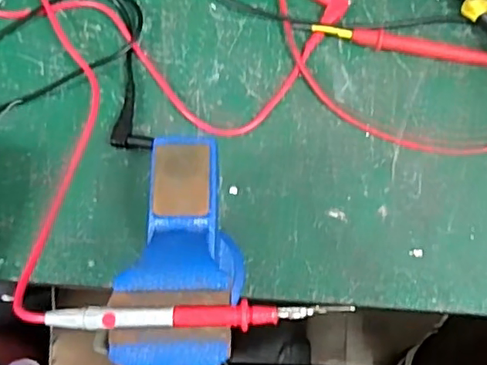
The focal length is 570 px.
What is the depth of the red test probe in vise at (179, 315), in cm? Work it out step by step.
Edge pixels: (46, 311), (352, 311)
Physical span ≈ 13.5 cm
Apparent span = 352 − 46 = 306 px
Depth = focal length × physical span / apparent span = 570 × 13.5 / 306 = 25.1 cm
